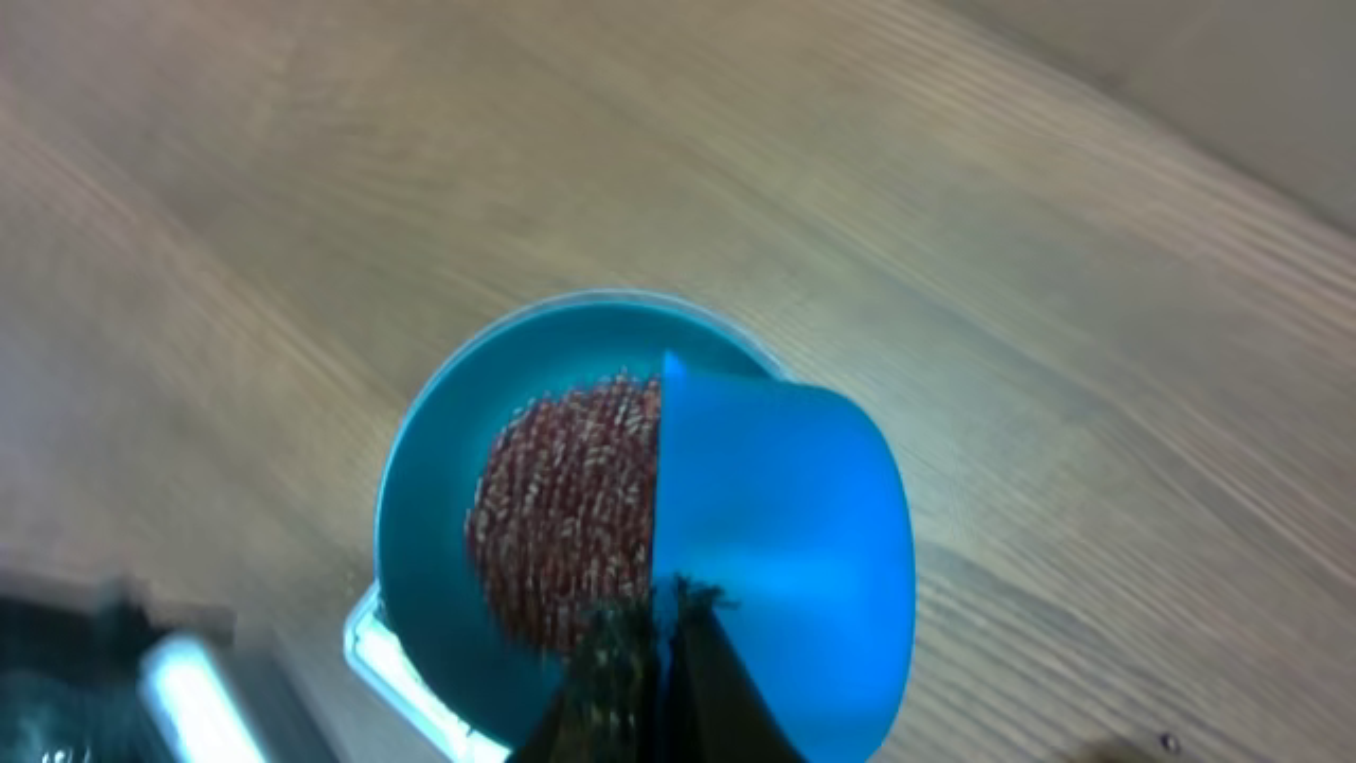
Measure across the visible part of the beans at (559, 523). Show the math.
True span ≈ 10.8 cm
Endpoints: (550, 649), (569, 393)
Span in pixels = √((569 − 550)² + (649 − 393)²) = 257 px
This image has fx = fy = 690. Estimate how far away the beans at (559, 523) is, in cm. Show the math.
Distance from the camera = focal length × true span ÷ span in pixels = 690 × 10.8 ÷ 257 = 29.0 cm
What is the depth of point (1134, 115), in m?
0.378
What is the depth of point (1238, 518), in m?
0.332
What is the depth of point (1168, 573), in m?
0.328
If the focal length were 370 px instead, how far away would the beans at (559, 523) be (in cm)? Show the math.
Distance from the camera = focal length × true span ÷ span in pixels = 370 × 10.8 ÷ 257 = 15.5 cm
